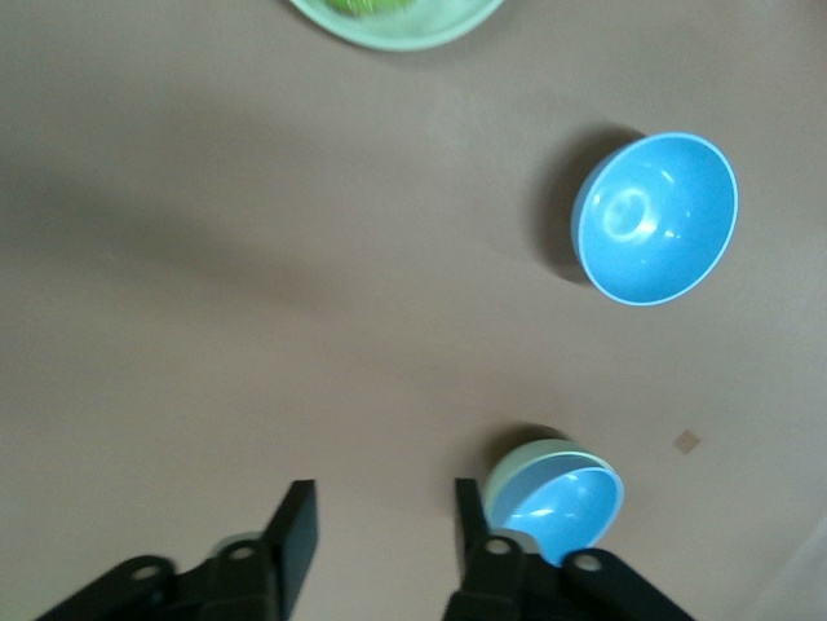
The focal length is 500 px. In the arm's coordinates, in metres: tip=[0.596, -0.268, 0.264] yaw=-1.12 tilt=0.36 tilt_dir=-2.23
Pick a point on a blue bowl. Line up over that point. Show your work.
Blue bowl: pixel (565, 506)
Spot straight below the gripper: (349, 263)
Offset right in the image ≈ 0.193 m
Offset up in the image ≈ -0.249 m
Image right, in the arm's axes = (cos(yaw), sin(yaw)) = (cos(-1.12), sin(-1.12)) = (0.436, -0.900)
Image up, in the arm's axes = (-sin(yaw), cos(yaw)) = (0.900, 0.436)
Move = offset right × image right + offset up × image up = 0.193 × (0.436, -0.900) + (-0.249) × (0.900, 0.436) = (-0.140, -0.282) m
Goal = tip + move = (0.596, -0.268) + (-0.140, -0.282) = (0.456, -0.550) m
Distance to move = √((-0.140)² + (-0.282)²) = 0.315 m
Lined up before moving (within 0.02 m)? 0.315 ≥ 0.02, so no
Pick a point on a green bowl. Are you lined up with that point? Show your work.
Green bowl: pixel (522, 463)
Spot straight below the gripper: (349, 263)
Offset right in the image ≈ 0.139 m
Offset up in the image ≈ -0.177 m
Image right, in the arm's axes = (cos(yaw), sin(yaw)) = (cos(-1.12), sin(-1.12)) = (0.436, -0.900)
Image up, in the arm's axes = (-sin(yaw), cos(yaw)) = (0.900, 0.436)
Move = offset right × image right + offset up × image up = 0.139 × (0.436, -0.900) + (-0.177) × (0.900, 0.436) = (-0.099, -0.202) m
Goal = tip + move = (0.596, -0.268) + (-0.099, -0.202) = (0.497, -0.470) m
Distance to move = √((-0.099)² + (-0.202)²) = 0.225 m
Lined up (within 0.02 m)? 0.225 ≥ 0.02, so no
